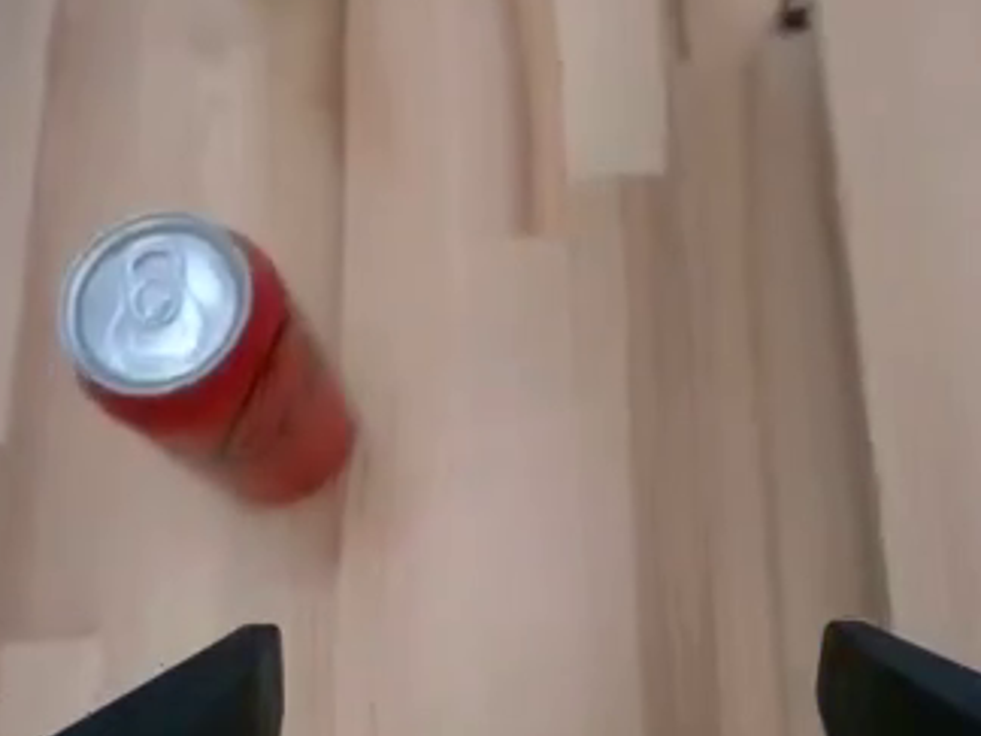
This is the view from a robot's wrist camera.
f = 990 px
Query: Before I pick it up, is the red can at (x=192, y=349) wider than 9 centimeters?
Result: No.
